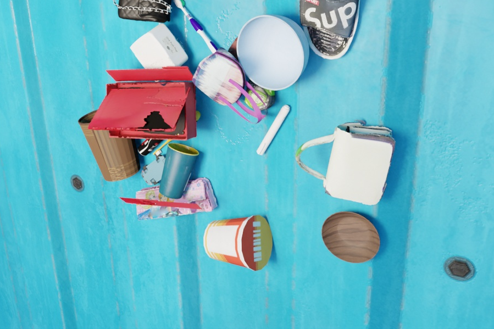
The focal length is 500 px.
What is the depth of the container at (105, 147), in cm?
129.6
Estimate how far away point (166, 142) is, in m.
1.222
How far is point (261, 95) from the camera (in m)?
1.062
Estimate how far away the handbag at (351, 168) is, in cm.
99.6
